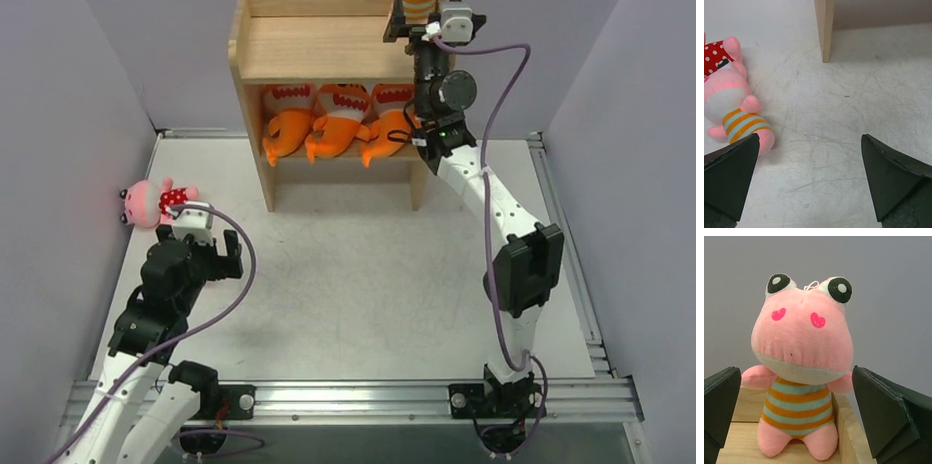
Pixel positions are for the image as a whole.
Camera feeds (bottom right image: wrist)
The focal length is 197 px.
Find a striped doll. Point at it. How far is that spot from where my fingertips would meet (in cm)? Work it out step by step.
Where the fingertips would meet: pixel (792, 368), depth ≈ 14.9 cm
Striped doll: pixel (798, 399), depth ≈ 20.5 cm
Forward = object depth - fingertip depth = 20.5 - 14.9 = 5.6 cm
Right of the fingertips ≈ 0.5 cm
Down from the fingertips ≈ 3.9 cm
Total distance = sqrt(forward^2 + right^2 + down^2) = sqrt(5.6^2 + 0.5^2 + 3.9^2) = 6.8 cm
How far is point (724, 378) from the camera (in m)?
0.12
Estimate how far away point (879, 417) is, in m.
0.10
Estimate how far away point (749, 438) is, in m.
0.25
